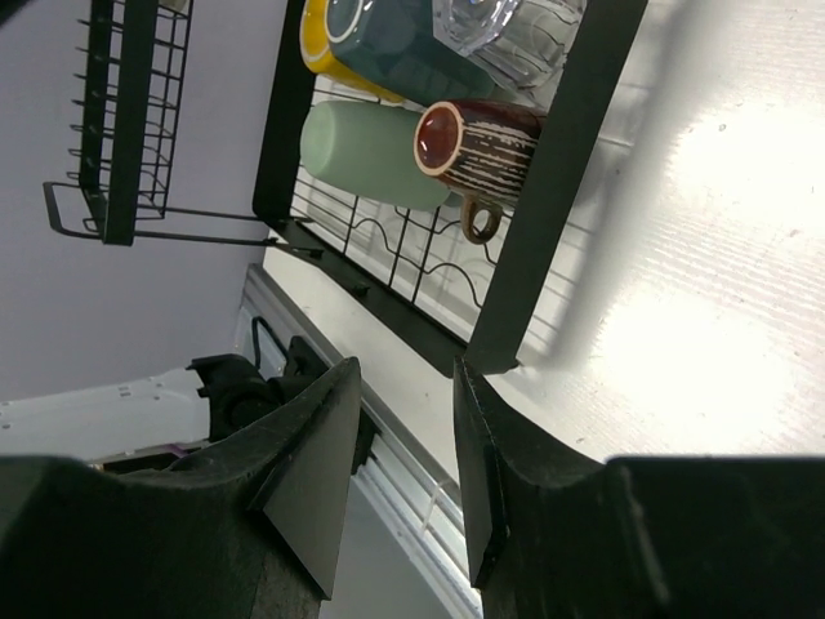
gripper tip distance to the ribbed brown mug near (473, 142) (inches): 6.6
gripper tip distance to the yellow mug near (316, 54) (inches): 13.4
